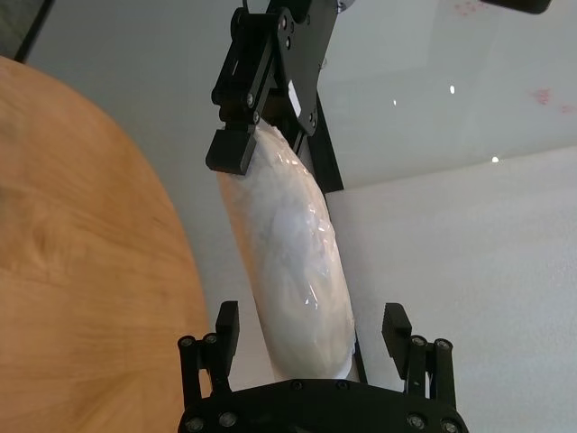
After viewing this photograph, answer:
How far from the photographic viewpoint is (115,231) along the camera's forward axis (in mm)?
390

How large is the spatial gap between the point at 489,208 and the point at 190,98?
0.808m

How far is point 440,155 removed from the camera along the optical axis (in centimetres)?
78.3

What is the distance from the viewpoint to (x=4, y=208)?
0.822ft

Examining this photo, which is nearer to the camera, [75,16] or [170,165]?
[170,165]

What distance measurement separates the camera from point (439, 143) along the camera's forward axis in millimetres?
801

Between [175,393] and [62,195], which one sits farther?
[175,393]

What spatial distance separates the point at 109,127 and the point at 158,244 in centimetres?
16.4

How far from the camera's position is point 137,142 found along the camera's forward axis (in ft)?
3.126

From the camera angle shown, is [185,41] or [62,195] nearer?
[62,195]

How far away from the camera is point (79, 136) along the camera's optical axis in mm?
354

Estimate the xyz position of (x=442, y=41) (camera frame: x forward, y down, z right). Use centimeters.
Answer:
(97.9, -49.3, 42.7)

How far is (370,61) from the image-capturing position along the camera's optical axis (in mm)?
981

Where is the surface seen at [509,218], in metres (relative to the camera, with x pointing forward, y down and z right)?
(0.663, 0.000, 0.416)

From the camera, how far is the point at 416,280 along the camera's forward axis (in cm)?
62.8

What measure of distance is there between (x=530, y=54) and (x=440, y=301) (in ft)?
2.398

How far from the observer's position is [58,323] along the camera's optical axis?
0.918 feet

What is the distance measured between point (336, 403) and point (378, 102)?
890 millimetres

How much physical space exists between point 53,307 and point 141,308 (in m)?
0.139

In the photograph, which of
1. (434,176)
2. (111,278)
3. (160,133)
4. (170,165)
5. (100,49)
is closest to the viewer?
(111,278)

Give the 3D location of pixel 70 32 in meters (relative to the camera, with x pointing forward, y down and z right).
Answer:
(1.343, -0.708, -0.831)

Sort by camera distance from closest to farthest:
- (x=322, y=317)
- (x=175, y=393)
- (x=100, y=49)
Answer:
(x=322, y=317) → (x=175, y=393) → (x=100, y=49)

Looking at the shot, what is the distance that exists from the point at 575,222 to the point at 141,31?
4.526 feet
